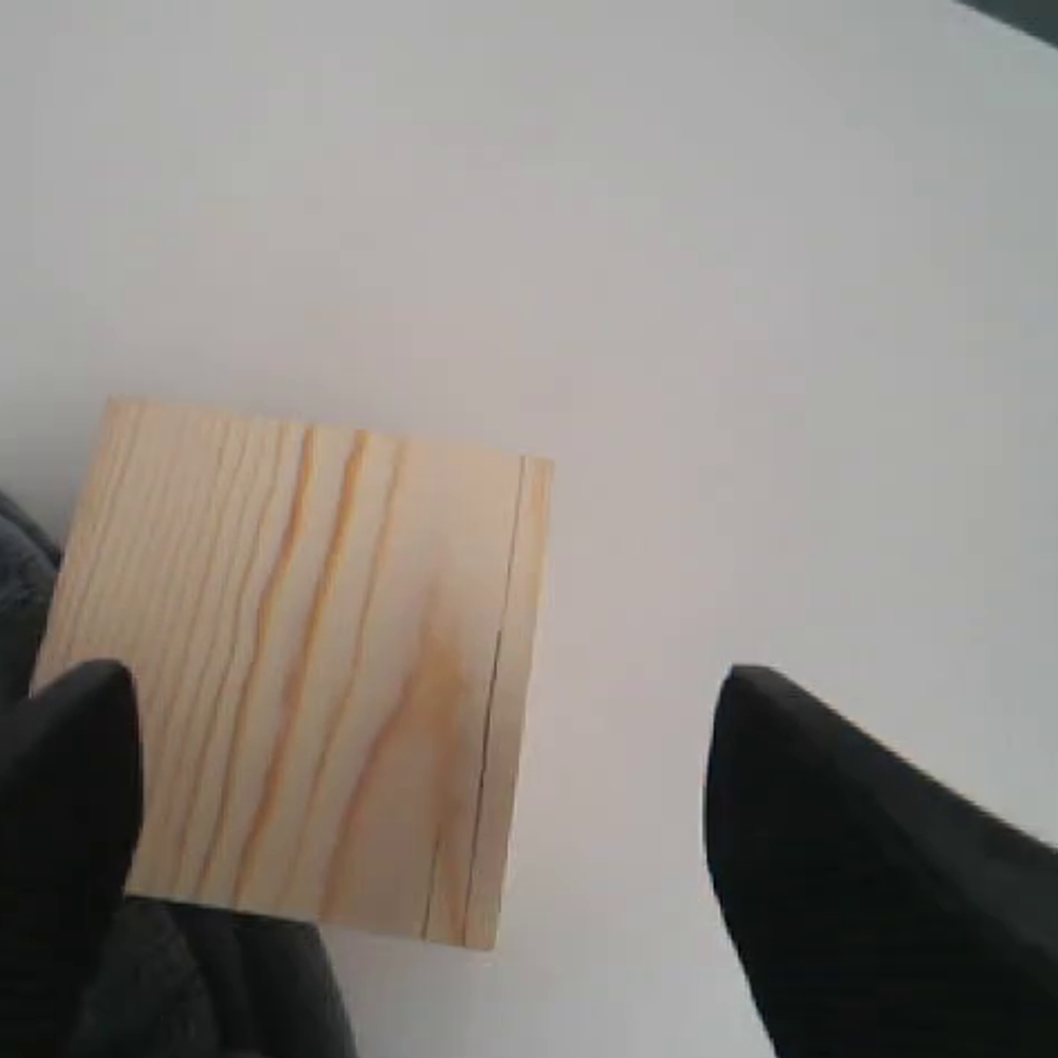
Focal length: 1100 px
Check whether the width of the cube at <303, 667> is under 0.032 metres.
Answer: no
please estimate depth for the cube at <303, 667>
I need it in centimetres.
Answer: 16.5 centimetres
